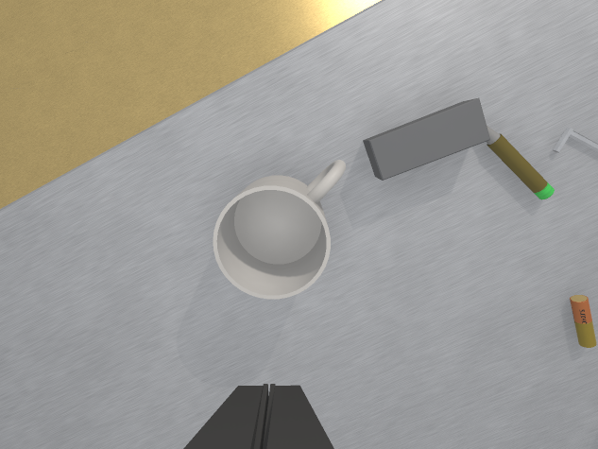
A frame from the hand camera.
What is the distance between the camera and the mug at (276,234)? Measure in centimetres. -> 35.4
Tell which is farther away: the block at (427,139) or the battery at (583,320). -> battery
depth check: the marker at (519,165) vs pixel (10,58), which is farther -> pixel (10,58)
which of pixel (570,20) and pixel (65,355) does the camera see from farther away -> pixel (65,355)
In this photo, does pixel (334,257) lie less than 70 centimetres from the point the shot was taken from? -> Yep.
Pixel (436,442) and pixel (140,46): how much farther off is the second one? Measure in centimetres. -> 78.5
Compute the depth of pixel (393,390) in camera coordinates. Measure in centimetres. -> 39.4
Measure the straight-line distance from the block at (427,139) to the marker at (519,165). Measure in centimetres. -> 9.2
